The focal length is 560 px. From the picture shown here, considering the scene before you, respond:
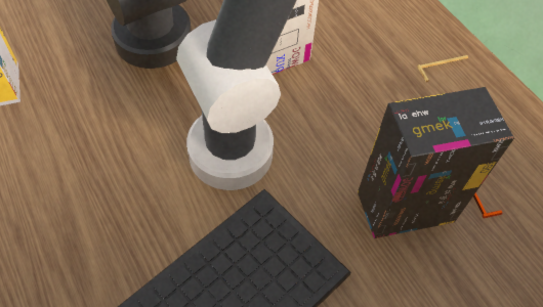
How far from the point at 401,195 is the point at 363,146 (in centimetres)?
15.1

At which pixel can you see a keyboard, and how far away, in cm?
(211, 304), 55.2 cm

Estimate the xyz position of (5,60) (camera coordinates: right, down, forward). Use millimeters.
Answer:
(-318, -111, 662)

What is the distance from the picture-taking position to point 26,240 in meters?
0.60

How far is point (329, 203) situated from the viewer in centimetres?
63.5

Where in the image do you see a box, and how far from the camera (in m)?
(430, 160), 0.485 m

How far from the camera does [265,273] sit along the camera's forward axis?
0.57 meters

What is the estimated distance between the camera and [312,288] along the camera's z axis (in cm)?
56.5

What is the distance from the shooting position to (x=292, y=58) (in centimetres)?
72.4

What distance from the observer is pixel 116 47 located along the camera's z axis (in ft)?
2.38

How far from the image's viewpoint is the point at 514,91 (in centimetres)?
73.1

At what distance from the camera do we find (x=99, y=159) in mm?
654

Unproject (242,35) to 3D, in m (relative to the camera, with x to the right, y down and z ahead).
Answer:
(-0.025, -0.100, 0.472)
